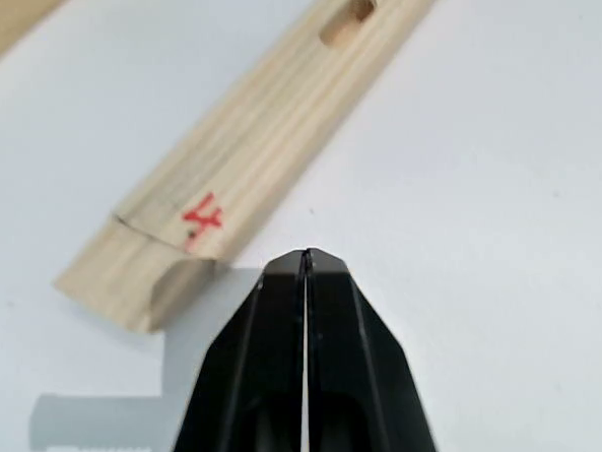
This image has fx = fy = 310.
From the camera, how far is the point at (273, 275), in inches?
It's roughly 3.1in from the lens.
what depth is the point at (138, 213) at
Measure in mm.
It's roughly 103mm from the lens.
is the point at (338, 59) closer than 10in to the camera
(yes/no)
Yes
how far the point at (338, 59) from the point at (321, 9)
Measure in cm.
Estimated: 2.7cm.
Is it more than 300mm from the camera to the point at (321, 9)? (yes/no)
No
